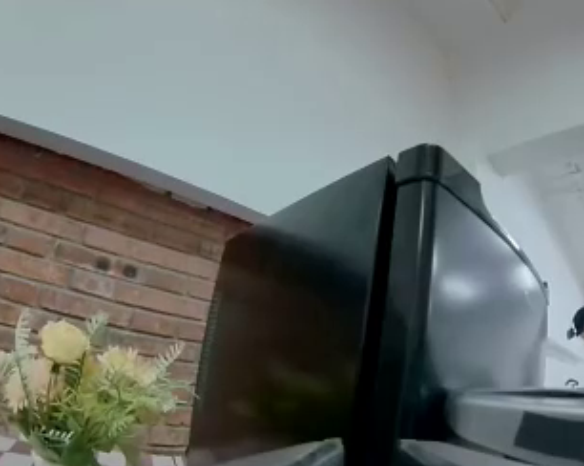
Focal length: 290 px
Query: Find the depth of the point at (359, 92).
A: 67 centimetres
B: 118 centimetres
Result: B
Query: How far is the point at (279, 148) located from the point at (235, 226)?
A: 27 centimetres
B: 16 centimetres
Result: A
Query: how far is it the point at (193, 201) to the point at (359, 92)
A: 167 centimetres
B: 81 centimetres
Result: B
